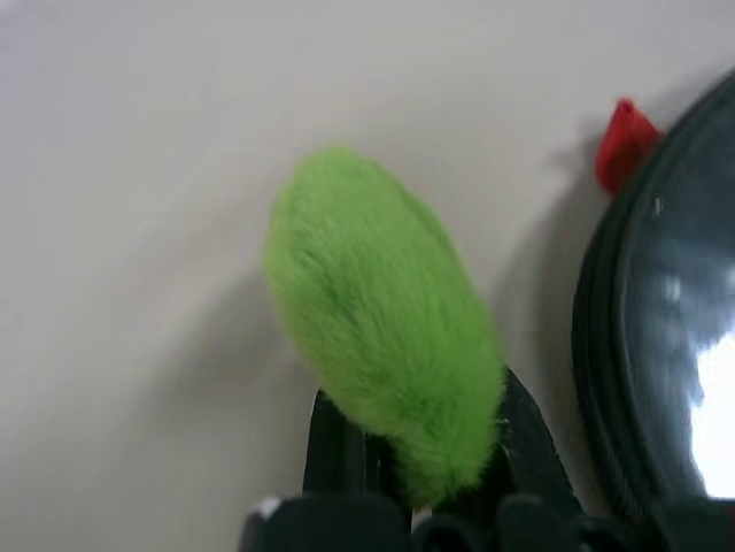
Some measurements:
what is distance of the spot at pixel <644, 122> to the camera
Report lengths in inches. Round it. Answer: I'd estimate 5 in.
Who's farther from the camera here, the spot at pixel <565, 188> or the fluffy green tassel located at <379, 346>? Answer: Farther: the spot at pixel <565, 188>
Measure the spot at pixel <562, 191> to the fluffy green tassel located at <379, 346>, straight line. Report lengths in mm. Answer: Roughly 100 mm.
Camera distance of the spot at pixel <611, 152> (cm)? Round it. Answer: Around 13 cm.
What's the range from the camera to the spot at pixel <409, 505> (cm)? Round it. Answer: About 6 cm from the camera.
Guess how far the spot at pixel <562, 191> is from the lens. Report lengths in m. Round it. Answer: 0.14 m.
